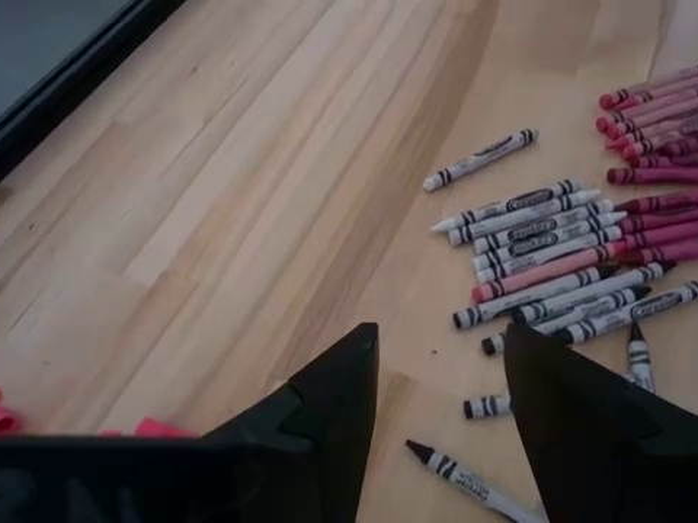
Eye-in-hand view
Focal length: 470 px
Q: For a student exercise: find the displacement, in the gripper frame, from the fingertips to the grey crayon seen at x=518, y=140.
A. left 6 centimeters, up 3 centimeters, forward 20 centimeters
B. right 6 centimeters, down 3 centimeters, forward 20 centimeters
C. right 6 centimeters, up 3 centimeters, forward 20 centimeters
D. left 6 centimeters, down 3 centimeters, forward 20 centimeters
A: C
